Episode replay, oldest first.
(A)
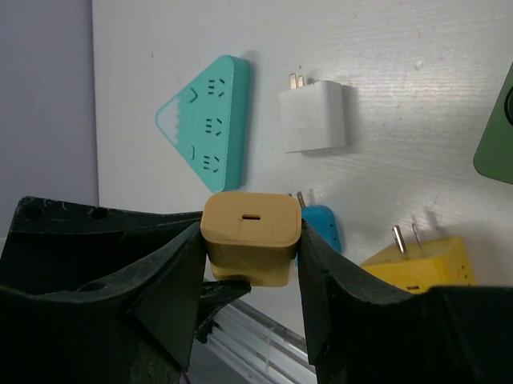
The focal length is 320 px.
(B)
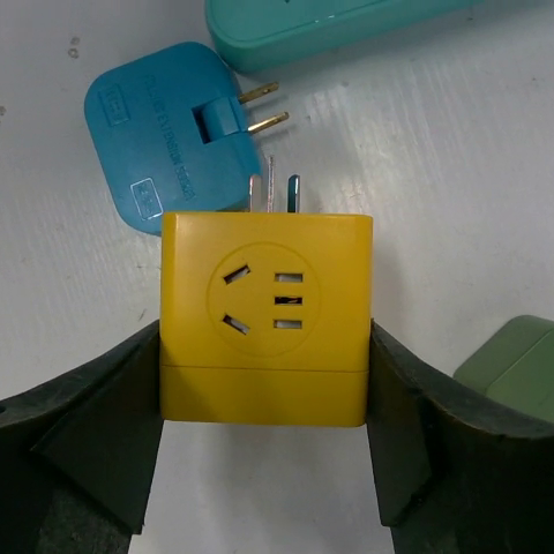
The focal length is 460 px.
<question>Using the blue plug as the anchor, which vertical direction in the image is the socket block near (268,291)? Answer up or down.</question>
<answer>Down</answer>
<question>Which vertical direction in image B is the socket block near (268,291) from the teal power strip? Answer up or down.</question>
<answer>Down</answer>
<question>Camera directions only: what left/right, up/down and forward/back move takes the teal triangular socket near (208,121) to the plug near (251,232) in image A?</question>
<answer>Right 56 mm / down 95 mm / back 222 mm</answer>
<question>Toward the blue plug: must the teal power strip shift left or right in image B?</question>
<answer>Left</answer>
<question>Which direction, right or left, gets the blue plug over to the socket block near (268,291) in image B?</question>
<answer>Right</answer>
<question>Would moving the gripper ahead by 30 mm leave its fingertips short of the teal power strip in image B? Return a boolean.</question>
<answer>True</answer>
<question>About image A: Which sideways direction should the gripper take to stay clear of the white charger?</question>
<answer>Left</answer>
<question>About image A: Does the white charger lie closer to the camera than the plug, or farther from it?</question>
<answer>Farther</answer>
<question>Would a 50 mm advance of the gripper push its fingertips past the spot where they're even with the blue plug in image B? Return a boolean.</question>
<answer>False</answer>
